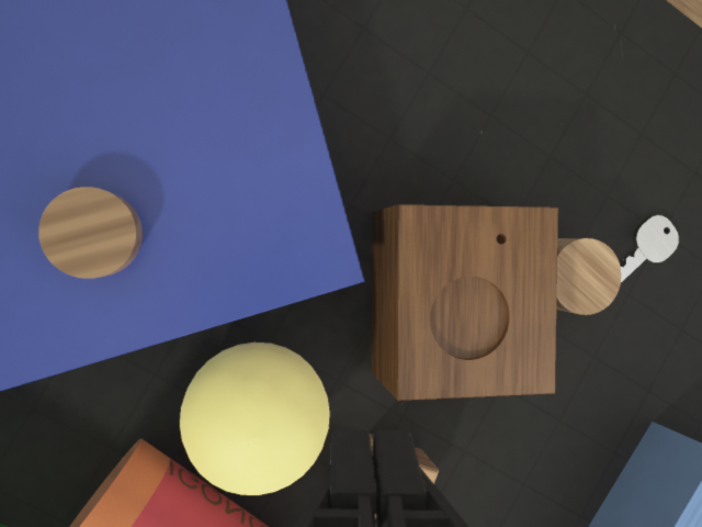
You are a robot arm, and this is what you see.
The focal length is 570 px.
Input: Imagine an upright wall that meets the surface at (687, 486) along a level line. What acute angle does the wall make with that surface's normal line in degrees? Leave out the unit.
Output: 90
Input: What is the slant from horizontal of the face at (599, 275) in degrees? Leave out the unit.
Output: 0
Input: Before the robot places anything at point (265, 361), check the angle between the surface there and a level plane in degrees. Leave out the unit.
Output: 61
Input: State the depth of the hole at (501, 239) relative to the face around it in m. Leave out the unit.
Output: 0.004
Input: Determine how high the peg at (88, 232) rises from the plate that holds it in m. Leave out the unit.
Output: 0.012
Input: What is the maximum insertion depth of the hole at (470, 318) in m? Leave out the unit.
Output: 0.003
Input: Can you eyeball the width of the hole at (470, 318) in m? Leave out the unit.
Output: 0.035
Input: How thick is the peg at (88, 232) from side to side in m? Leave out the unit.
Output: 0.033
